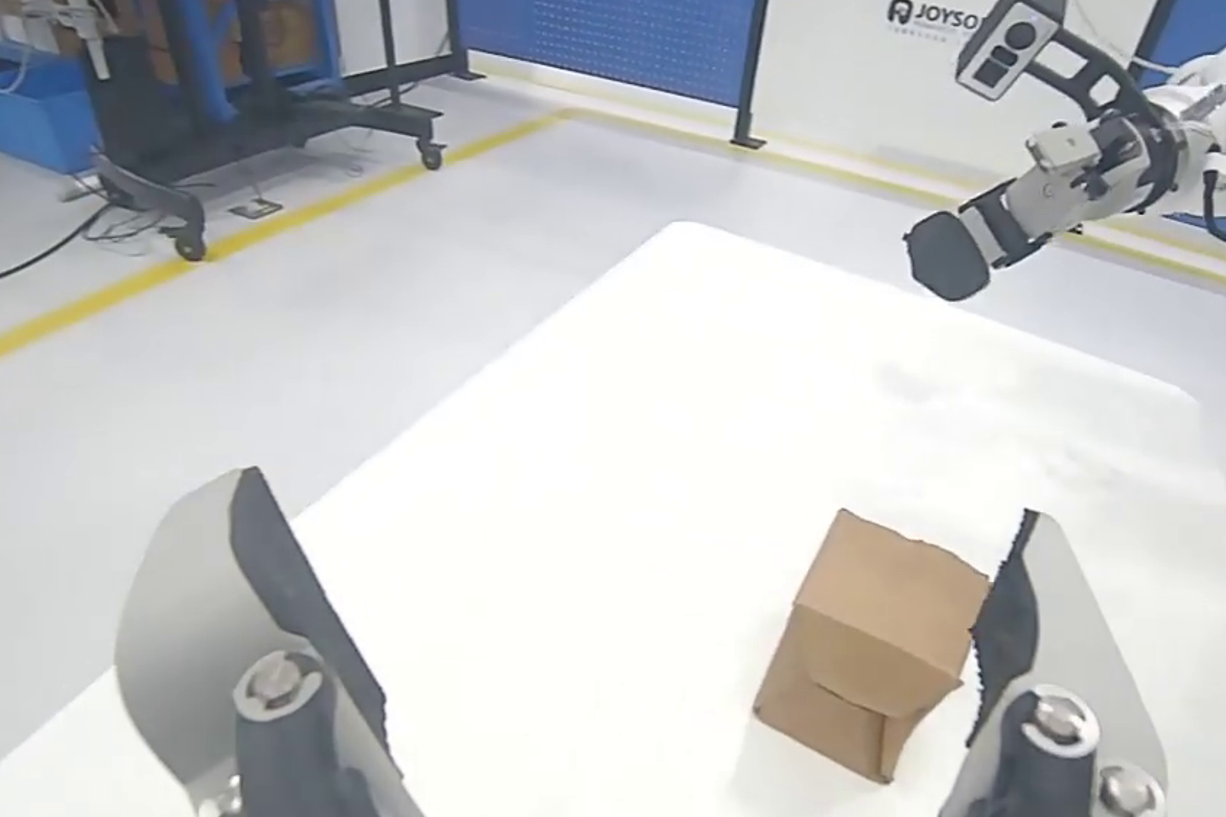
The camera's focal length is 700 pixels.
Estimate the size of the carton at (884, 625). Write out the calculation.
Real span ≈ 11.6 cm
Edge pixels: (821, 755), (925, 543)
Span in pixels = √((925 - 821)² + (755 - 543)²) = 236 px
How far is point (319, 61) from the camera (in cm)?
266.3
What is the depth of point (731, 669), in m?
0.374
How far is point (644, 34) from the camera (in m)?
3.052
